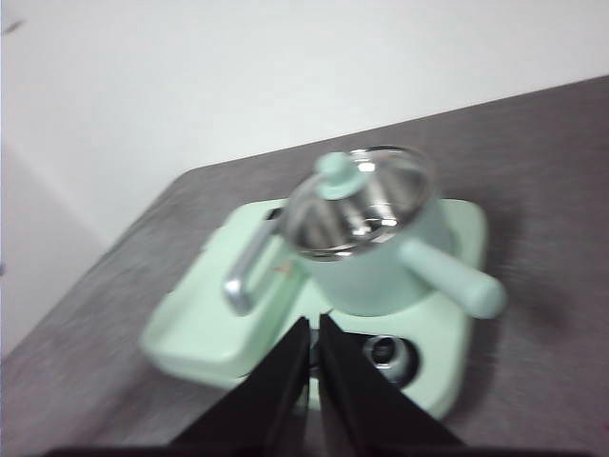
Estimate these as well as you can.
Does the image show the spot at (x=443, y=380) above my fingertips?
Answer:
No.
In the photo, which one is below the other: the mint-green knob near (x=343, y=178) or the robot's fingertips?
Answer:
The robot's fingertips.
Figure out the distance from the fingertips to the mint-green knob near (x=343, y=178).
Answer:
280 mm.
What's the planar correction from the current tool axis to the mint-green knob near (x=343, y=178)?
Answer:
29 mm right, 28 mm down.
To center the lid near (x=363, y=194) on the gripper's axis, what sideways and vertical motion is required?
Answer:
47 mm right, 45 mm down.
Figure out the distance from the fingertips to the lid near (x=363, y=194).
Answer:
288 mm.
